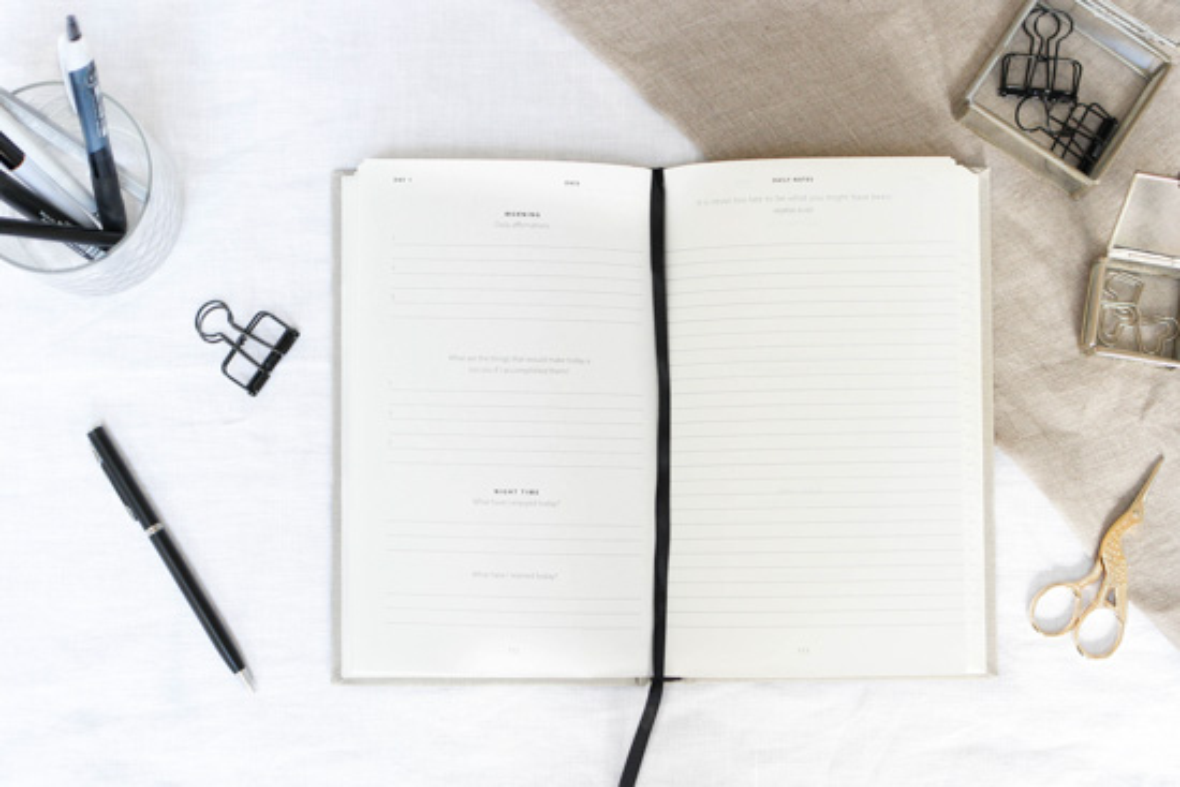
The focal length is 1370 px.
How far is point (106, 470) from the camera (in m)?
0.581
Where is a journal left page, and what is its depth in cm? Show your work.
Pixel: (496, 419)
Edge pixels: (496, 161), (496, 676)
Size in the image = 676 - 161 = 515 px
True size ≈ 21.7 cm
Distance = focal length · true size / size in the image = 1370 · 21.7 / 515 = 57.7 cm
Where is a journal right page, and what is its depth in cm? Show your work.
Pixel: (829, 417)
Edge pixels: (829, 159), (829, 674)
Size in the image = 674 - 159 = 515 px
True size ≈ 21.6 cm
Distance = focal length · true size / size in the image = 1370 · 21.6 / 515 = 57.5 cm
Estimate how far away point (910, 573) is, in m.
0.575
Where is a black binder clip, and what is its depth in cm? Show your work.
Pixel: (1071, 129)
Edge pixels: (1018, 108), (1108, 144)
Size in the image = √((1108 - 1018)² + (144 - 108)²) = 97 px
True size ≈ 4.1 cm
Distance = focal length · true size / size in the image = 1370 · 4.1 / 97 = 57.9 cm
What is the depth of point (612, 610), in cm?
57.8
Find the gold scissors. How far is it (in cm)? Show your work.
Pixel: (1103, 577)
Edge pixels: (1073, 642), (1161, 457)
Size in the image = √((1161 - 1073)² + (642 - 457)²) = 205 px
True size ≈ 8.6 cm
Distance = focal length · true size / size in the image = 1370 · 8.6 / 205 = 57.5 cm
